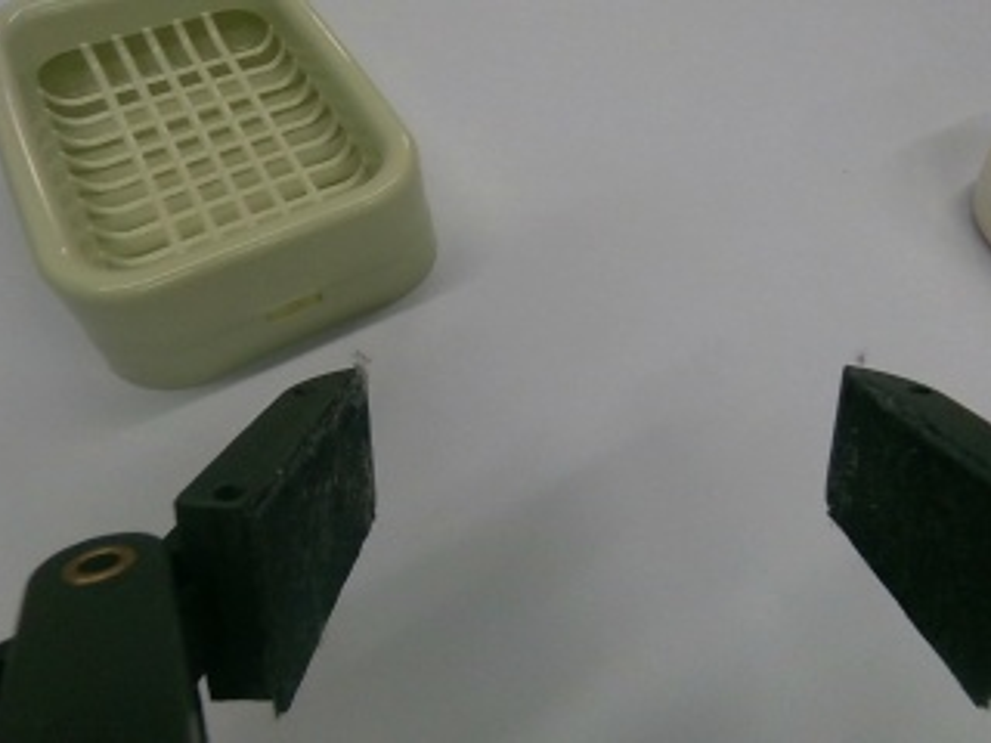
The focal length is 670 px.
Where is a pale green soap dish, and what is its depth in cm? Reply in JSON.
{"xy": [202, 137], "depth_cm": 18.0}
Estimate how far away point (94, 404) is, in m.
0.154
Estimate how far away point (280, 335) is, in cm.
16.0
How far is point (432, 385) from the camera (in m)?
0.160
